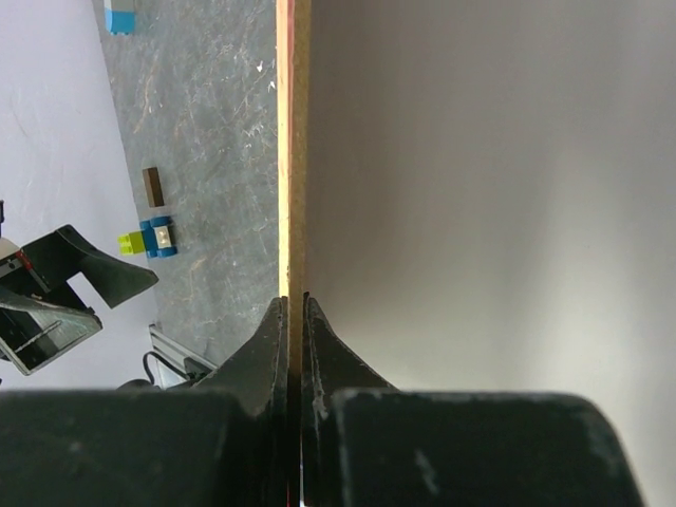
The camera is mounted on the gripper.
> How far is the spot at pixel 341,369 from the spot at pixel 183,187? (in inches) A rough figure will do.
around 23in
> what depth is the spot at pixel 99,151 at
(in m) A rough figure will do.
around 0.84m
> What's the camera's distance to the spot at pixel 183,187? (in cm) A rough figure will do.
around 61cm
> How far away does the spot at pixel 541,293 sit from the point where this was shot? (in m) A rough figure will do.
around 0.24m
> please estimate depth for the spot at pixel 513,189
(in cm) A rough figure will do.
around 24cm
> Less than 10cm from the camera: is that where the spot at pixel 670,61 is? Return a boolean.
false
